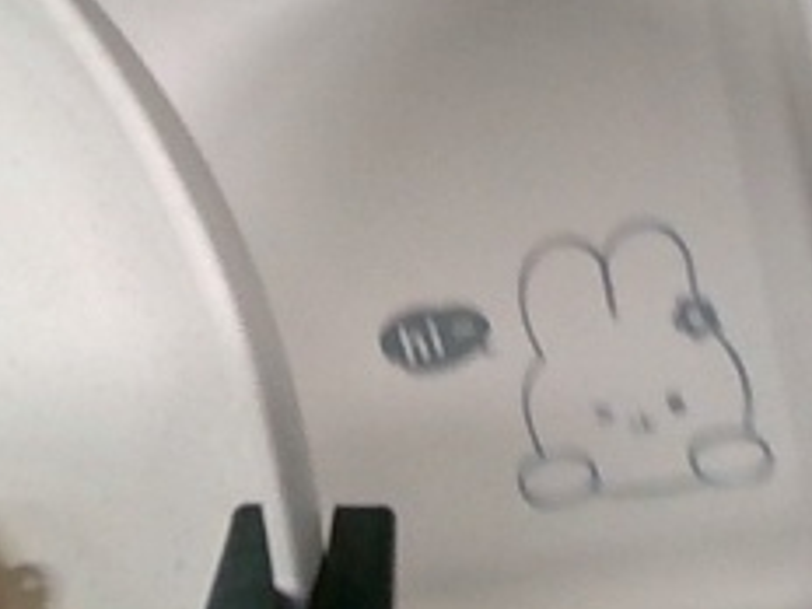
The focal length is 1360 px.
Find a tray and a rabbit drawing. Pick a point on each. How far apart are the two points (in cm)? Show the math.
Tray: pixel (645, 89), depth: about 32.1 cm
Rabbit drawing: pixel (642, 379), depth: about 32.2 cm
Difference in the image plane: about 6.9 cm
Depth difference = 32.2 - 32.1 = 0.1 cm
Distance = sqrt(difference in the image plane^2 + depth difference^2) = sqrt(6.9^2 + 0.1^2) = 6.9 cm
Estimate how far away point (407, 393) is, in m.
0.338
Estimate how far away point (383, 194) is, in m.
0.339
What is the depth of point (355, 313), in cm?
34.2
